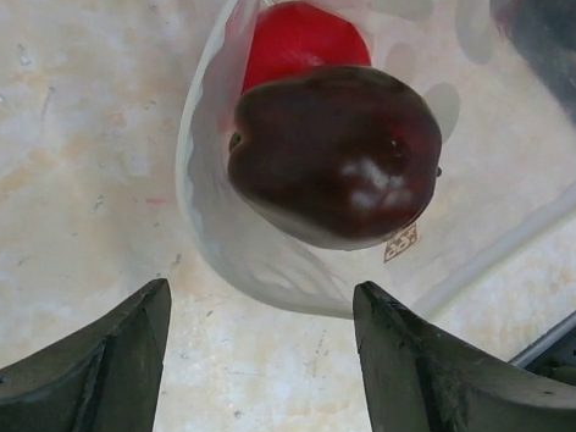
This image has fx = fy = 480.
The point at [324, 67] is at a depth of 0.188 m.
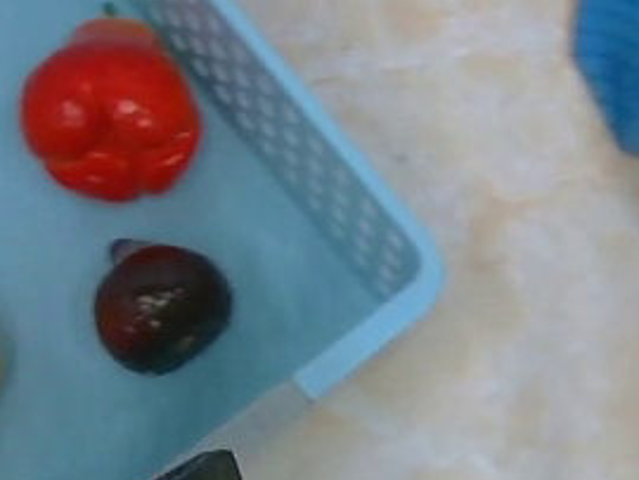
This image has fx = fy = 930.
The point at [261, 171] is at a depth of 0.409 m.
